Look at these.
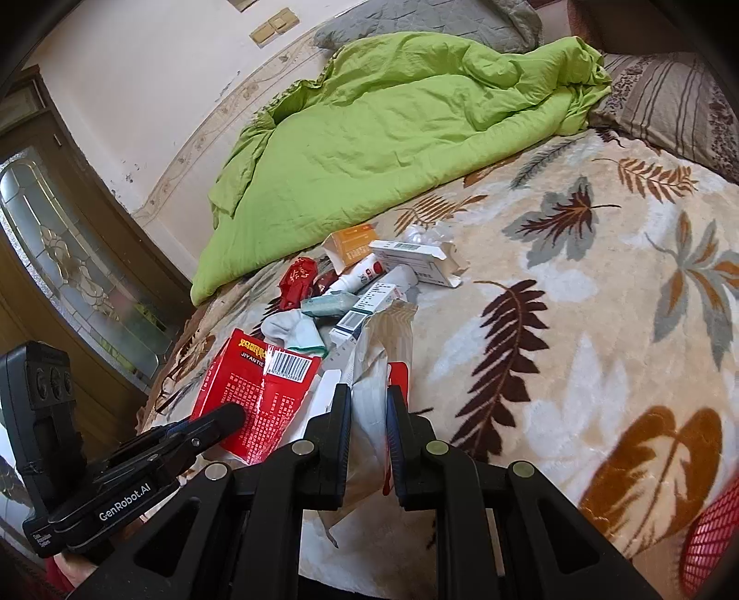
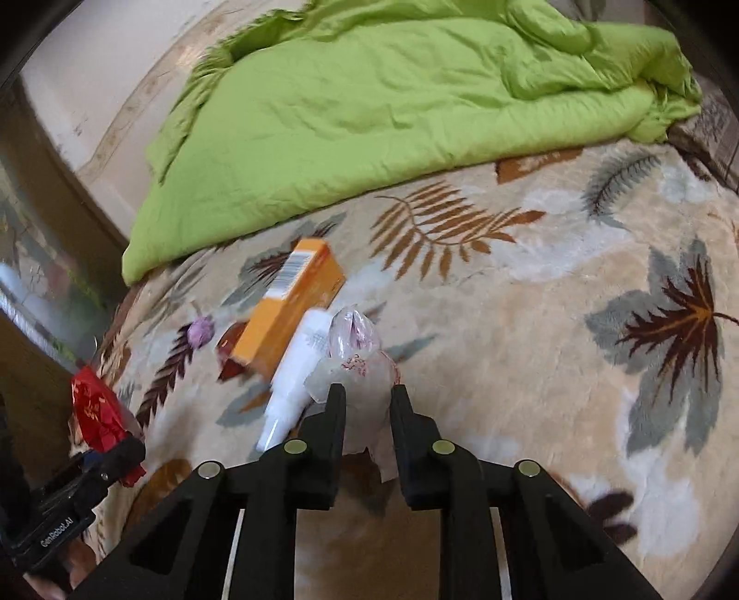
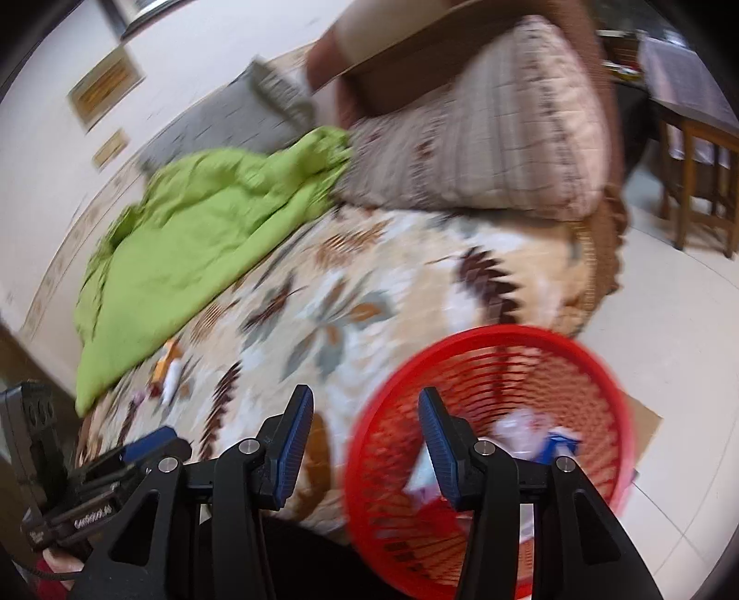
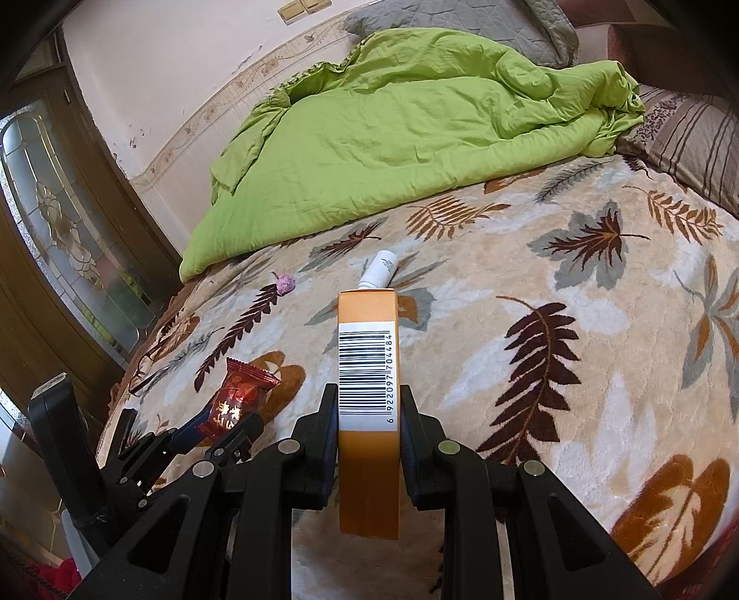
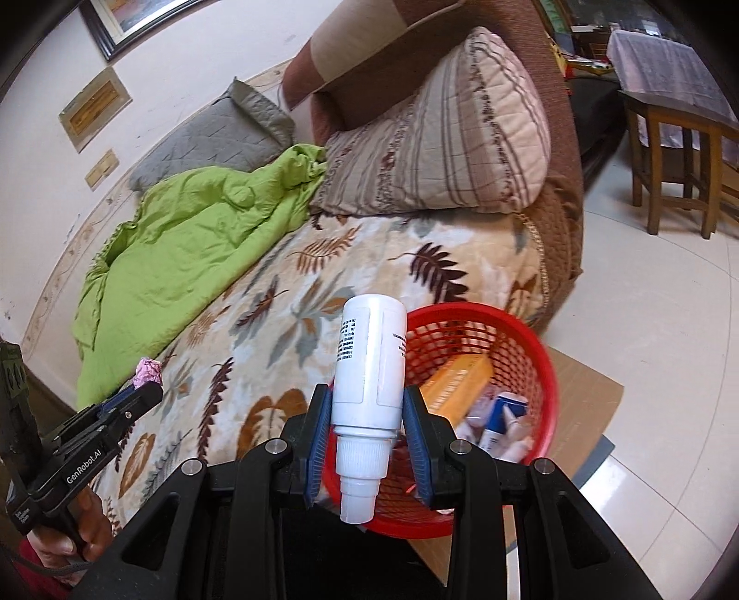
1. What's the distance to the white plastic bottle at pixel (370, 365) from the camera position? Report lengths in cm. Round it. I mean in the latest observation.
~11 cm
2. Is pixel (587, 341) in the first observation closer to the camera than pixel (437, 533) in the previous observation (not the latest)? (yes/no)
no
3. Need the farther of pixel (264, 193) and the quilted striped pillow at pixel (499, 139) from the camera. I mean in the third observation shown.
pixel (264, 193)
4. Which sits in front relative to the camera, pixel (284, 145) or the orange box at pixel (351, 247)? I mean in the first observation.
the orange box at pixel (351, 247)
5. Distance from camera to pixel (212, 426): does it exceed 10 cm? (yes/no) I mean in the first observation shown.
yes
